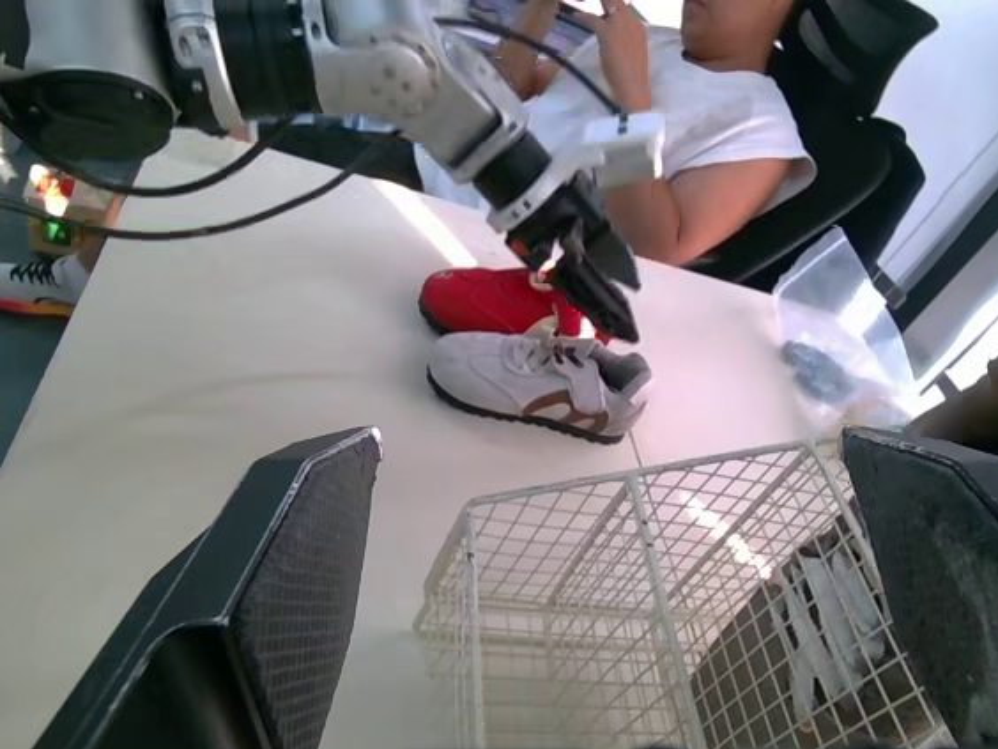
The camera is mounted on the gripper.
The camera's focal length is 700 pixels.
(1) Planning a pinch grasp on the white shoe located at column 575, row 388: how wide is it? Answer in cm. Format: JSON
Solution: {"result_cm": 6.2}
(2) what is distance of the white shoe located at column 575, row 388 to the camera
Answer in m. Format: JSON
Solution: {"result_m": 0.483}
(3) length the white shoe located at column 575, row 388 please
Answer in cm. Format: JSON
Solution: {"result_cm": 15.4}
